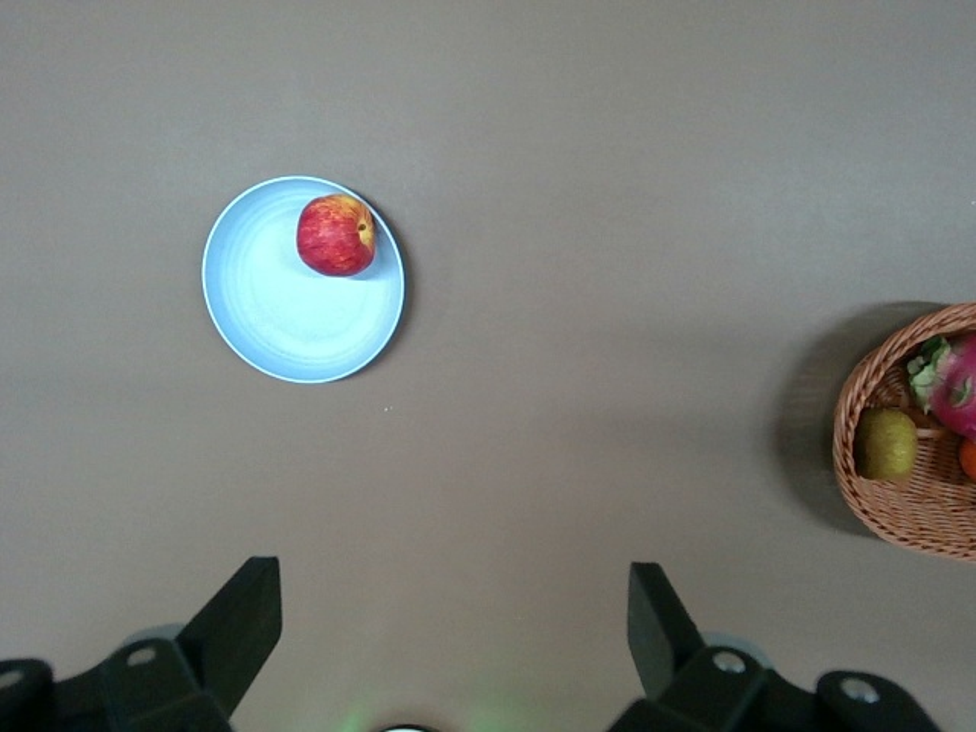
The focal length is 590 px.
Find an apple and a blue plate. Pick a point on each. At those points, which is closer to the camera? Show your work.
Apple: pixel (336, 234), depth ≈ 51.1 cm
Blue plate: pixel (290, 311), depth ≈ 59.7 cm
Comparison: 51.1 < 59.7
Answer: apple
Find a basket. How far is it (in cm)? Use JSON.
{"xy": [900, 519], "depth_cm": 58.3}
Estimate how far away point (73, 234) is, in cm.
59.6
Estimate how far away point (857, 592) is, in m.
0.64
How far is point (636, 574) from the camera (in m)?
0.15
